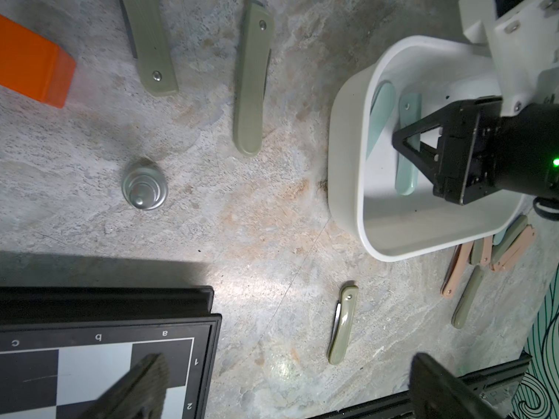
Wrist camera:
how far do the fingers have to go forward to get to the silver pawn 9.6 cm.
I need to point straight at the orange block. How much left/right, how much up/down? Left by 13.0 cm and up by 10.1 cm.
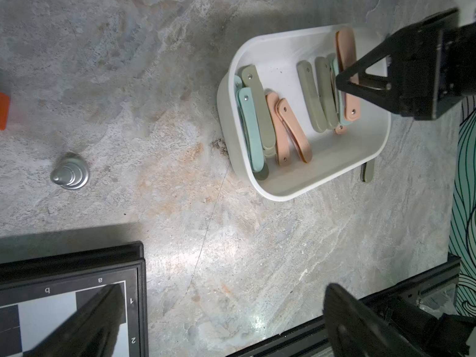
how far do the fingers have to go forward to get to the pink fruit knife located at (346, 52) 22.1 cm.
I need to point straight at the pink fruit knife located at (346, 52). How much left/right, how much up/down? Right by 15.0 cm and up by 10.0 cm.
